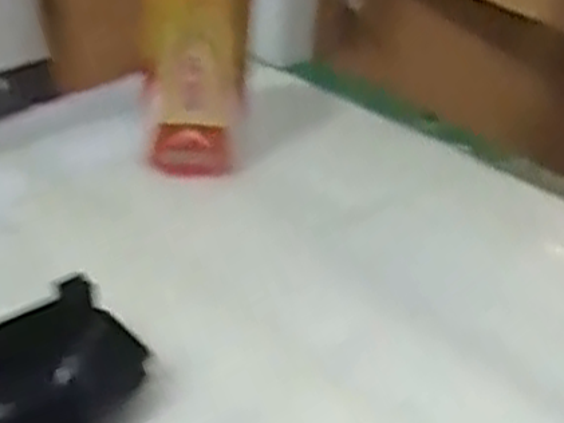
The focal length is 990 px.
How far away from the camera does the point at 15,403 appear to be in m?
0.440

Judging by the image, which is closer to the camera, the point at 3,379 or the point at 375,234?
the point at 3,379

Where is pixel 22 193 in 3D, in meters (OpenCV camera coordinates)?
(-0.157, -0.011, 0.591)

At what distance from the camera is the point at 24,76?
222.6 centimetres

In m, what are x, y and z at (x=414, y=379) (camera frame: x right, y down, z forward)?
(0.064, 0.081, 0.484)

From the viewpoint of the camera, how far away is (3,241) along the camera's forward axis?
56.7 centimetres

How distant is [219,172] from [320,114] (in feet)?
0.340

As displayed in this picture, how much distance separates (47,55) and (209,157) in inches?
67.64

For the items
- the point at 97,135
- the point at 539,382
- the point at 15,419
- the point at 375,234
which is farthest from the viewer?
the point at 97,135

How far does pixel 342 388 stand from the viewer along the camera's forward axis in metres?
0.471

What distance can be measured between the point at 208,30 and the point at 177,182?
103mm

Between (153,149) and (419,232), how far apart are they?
0.561 ft

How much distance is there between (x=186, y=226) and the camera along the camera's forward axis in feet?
1.940

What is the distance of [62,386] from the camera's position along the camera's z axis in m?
0.457

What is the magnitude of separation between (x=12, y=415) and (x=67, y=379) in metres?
0.032

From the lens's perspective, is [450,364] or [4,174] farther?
[4,174]

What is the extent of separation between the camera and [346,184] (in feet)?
2.015

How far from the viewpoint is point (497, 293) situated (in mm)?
543

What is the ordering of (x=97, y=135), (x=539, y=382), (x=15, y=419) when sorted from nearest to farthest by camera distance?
1. (x=15, y=419)
2. (x=539, y=382)
3. (x=97, y=135)

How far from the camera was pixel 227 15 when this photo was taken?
1.895 ft

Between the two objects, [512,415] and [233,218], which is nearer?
[512,415]

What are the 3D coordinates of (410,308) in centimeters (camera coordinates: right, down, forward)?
(6.7, 5.1, 52.7)

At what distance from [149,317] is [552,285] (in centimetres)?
21.9
